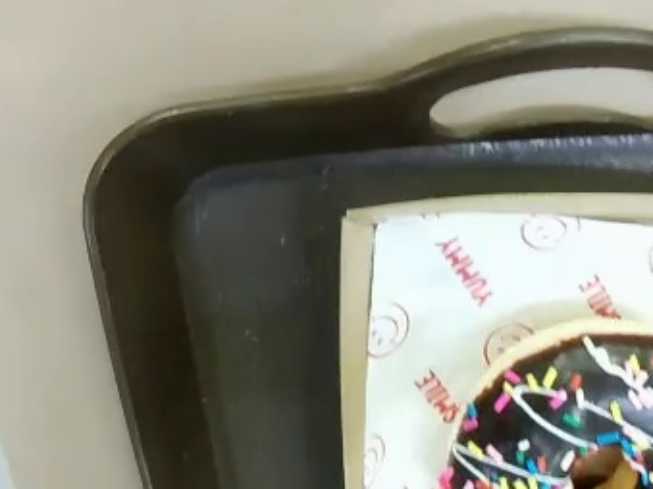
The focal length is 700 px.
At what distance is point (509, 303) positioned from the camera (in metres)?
0.200

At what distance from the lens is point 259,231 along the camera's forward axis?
21.9 centimetres

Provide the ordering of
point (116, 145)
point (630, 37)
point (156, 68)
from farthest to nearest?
1. point (156, 68)
2. point (116, 145)
3. point (630, 37)

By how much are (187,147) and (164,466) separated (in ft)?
0.340

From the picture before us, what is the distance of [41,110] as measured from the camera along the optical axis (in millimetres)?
216

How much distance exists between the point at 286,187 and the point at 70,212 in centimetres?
7.4

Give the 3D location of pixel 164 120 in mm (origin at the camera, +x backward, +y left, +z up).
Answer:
(-190, 45, 35)

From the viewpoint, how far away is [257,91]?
0.695 ft

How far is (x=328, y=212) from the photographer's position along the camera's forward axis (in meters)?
0.216

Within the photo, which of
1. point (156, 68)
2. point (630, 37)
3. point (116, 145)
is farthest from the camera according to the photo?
point (156, 68)

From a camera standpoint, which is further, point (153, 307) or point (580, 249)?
point (153, 307)

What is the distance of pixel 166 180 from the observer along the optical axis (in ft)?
0.686

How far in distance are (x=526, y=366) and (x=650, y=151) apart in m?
0.081

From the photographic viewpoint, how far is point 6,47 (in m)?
0.212

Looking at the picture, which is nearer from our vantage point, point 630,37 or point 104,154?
point 630,37

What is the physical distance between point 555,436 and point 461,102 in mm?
101

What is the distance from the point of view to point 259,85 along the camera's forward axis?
212mm

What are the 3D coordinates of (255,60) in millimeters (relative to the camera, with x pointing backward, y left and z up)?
(-210, 22, 57)

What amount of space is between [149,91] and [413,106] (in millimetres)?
84

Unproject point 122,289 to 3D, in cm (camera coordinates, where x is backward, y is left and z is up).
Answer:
(-20.5, 6.2, -1.3)

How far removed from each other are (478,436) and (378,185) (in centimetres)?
8.1

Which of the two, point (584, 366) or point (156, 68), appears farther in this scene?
point (156, 68)

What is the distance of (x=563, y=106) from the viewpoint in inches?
7.88
